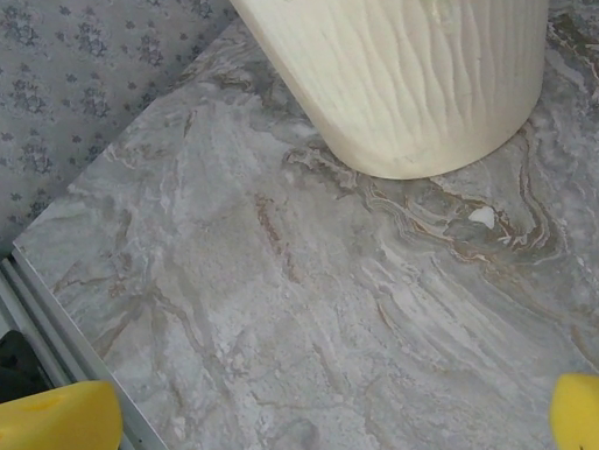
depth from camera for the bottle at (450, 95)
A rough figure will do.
no bottle in this image
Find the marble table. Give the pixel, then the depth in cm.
(307, 334), 36 cm
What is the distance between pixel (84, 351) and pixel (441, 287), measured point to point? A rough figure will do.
35 cm
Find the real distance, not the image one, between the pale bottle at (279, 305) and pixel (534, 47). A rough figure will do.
not visible
